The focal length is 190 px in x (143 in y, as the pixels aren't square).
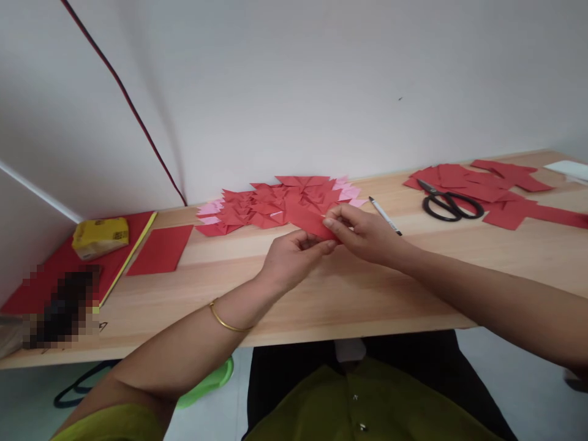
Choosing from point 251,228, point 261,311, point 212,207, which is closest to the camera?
point 261,311

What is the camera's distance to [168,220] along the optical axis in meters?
0.464

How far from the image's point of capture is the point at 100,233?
0.415 metres

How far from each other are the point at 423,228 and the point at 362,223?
0.176 metres

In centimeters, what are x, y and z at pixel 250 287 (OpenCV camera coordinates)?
(-5.4, 11.0, 23.9)

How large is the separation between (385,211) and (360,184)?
0.364 feet

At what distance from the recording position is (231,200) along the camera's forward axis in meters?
0.453

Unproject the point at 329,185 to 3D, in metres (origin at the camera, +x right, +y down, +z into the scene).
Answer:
(0.079, -0.106, 0.445)

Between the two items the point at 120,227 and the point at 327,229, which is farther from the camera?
the point at 120,227

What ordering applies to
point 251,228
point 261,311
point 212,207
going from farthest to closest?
point 212,207 > point 251,228 > point 261,311

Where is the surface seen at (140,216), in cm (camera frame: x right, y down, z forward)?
(-40.7, -1.5, 49.1)

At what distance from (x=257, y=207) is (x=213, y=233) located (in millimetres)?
122

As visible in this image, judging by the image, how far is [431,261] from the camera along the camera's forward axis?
0.749 ft

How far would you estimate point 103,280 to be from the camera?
364mm

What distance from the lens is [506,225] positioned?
34.1 centimetres

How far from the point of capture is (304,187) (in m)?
0.440

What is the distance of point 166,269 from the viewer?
365mm

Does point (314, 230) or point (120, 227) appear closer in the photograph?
point (314, 230)

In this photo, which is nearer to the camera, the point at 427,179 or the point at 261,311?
the point at 261,311

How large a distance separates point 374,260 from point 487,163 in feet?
1.497

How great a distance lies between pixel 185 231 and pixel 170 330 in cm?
27.1

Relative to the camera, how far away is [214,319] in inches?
8.76

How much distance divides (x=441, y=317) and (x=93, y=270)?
61.7 cm
